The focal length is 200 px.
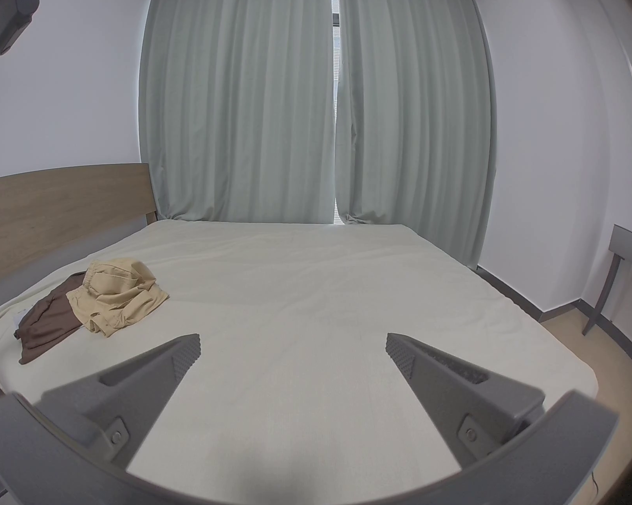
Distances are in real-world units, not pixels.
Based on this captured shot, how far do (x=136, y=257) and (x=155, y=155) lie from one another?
953mm

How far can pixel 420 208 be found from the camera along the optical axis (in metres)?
1.463

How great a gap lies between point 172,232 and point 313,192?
1.002 metres

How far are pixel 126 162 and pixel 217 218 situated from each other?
843 millimetres

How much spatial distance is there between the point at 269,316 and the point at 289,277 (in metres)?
0.215

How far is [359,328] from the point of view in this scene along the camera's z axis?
0.498 m

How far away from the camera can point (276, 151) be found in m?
1.260

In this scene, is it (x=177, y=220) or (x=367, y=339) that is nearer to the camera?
(x=367, y=339)

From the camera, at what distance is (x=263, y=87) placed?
1.070 metres

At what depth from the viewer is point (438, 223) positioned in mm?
1491

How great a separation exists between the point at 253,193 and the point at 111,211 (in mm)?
985

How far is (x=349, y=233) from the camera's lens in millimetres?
1257

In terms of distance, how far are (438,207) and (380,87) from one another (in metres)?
0.957

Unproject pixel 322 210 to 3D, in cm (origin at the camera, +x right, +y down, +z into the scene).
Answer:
(4.9, -30.2, 144.5)

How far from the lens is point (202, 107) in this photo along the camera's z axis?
1084 millimetres

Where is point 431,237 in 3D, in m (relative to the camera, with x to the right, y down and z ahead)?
(0.926, -0.105, 1.521)

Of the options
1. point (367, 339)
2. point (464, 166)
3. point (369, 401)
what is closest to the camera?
point (369, 401)

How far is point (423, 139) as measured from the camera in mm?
1251

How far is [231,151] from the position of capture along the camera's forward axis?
1.252 meters

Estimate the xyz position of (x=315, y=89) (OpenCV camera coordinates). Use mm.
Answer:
(25, -1082, 1111)

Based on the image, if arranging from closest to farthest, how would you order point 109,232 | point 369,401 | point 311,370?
point 369,401 < point 311,370 < point 109,232

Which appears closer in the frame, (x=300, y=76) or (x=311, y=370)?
(x=311, y=370)
